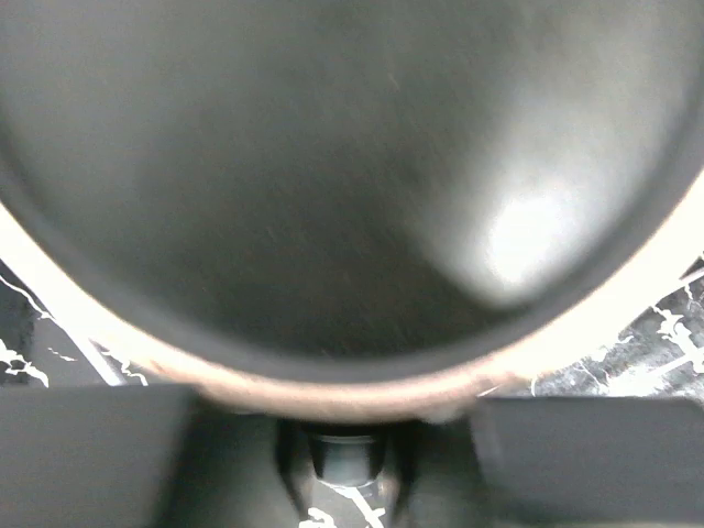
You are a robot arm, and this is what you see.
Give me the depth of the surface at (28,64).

4.6 centimetres, roughly.

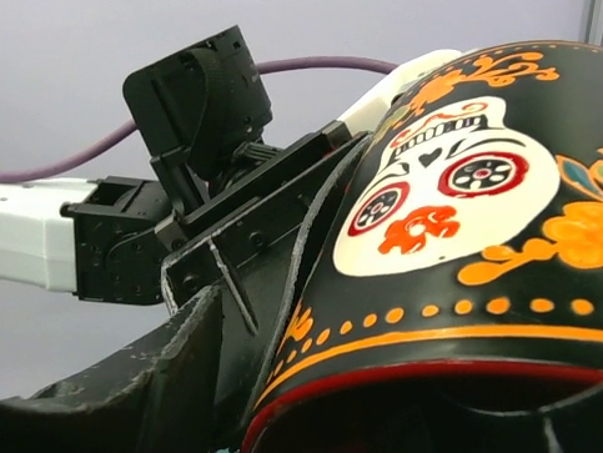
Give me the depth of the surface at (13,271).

26.9 centimetres, roughly.

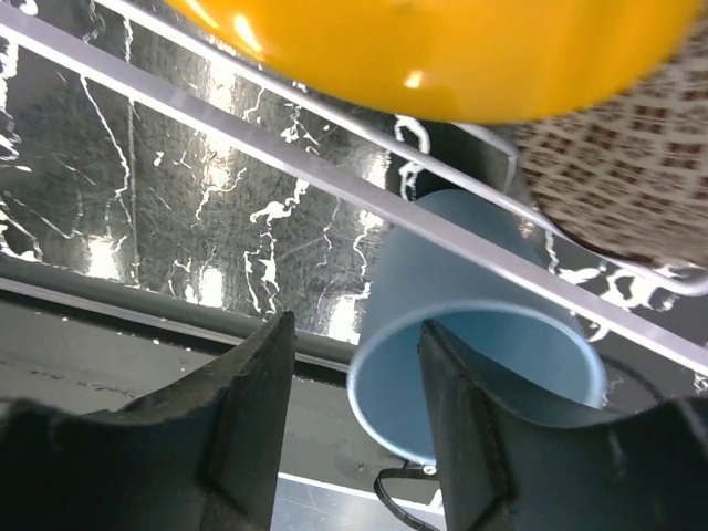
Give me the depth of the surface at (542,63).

7.3 centimetres, roughly.

